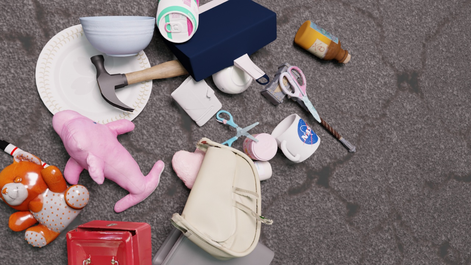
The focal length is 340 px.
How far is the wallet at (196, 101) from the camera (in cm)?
80.1
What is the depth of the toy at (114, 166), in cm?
70.9
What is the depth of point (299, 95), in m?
0.864
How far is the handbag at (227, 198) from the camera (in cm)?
70.8
